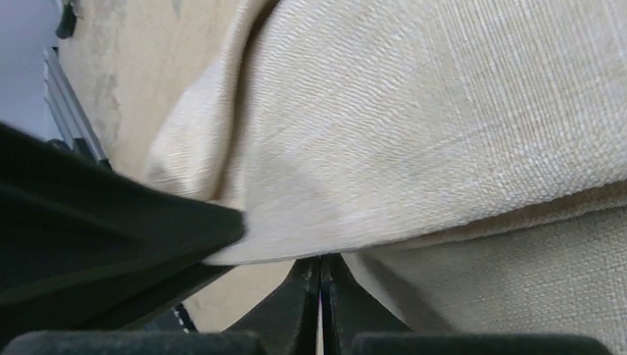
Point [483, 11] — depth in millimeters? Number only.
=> 97
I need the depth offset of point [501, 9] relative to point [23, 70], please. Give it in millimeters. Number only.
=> -502
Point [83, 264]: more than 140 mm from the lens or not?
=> No
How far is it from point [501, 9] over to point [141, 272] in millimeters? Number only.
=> 104
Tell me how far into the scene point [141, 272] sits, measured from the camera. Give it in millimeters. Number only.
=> 112
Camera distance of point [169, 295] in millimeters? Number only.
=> 126
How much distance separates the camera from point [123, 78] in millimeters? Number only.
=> 367
